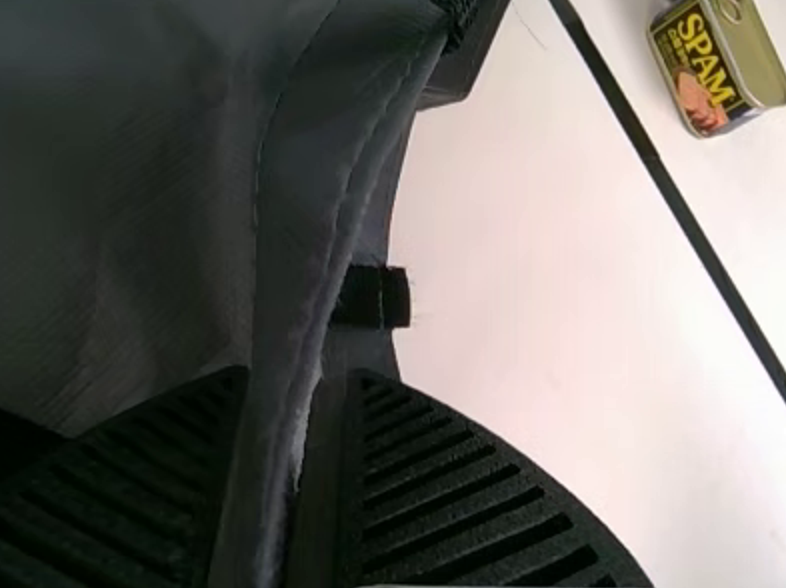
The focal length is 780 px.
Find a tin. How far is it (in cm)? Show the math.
Position in the image: (715, 51)
Edge pixels: (664, 76), (765, 30)
Span in the image = sqrt((765 - 664)**2 + (76 - 30)**2) = 111 px
Real span ~ 6.5 cm
Distance from the camera = focal length * real span / span in the image = 780 * 6.5 / 111 = 45.7 cm
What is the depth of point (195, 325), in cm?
23.3
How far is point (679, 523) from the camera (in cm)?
40.7
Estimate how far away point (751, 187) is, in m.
0.51
